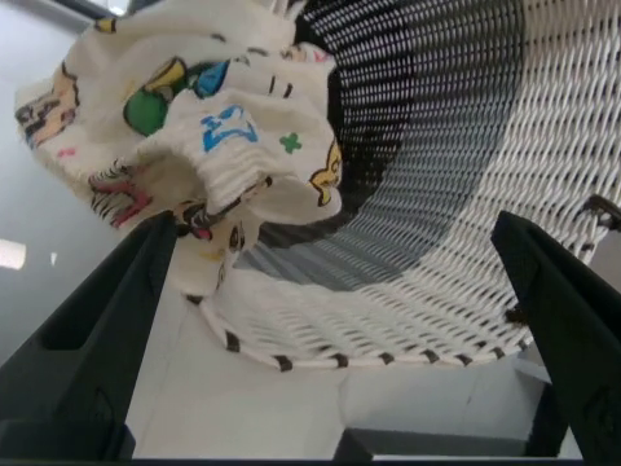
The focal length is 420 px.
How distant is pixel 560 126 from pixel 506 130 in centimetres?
6.2

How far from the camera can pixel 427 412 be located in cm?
109.2

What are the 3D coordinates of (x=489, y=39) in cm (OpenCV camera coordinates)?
(23.6, -25.6, 55.2)

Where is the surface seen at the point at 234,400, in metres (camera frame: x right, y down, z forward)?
(-0.142, 0.311, 0.769)

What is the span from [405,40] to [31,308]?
2.191ft

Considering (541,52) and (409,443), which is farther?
(409,443)

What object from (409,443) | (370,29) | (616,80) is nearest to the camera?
(616,80)

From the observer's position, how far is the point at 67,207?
567 mm

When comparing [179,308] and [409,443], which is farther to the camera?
[409,443]

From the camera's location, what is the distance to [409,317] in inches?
13.98

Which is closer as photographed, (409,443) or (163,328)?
(163,328)

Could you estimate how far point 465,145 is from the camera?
55.4cm

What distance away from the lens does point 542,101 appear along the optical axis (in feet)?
1.638

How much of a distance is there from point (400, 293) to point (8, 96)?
0.534m

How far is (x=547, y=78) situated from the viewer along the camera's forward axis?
0.502 m

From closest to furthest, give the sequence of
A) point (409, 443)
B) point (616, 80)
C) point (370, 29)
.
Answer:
point (616, 80) → point (370, 29) → point (409, 443)

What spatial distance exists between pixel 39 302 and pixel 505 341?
0.583 metres

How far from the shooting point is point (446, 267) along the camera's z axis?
0.447m

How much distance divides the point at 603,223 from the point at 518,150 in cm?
14.5

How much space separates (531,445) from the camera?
1.417m

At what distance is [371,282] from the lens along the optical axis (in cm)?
44.3

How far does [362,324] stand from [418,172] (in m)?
0.330

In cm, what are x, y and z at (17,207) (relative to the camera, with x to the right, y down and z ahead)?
(-38.8, -3.3, 53.5)
